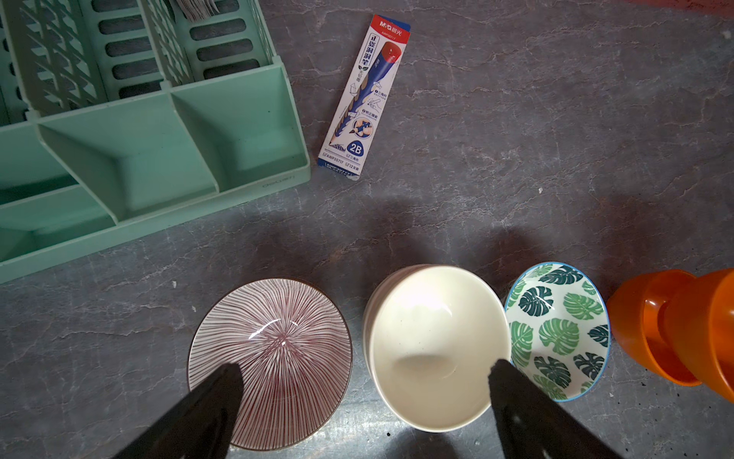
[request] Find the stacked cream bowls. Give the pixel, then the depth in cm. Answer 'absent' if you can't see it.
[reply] (433, 346), 24.5 cm
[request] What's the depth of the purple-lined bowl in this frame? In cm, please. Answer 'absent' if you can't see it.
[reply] 22.7 cm.
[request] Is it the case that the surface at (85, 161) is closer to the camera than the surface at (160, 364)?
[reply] Yes.
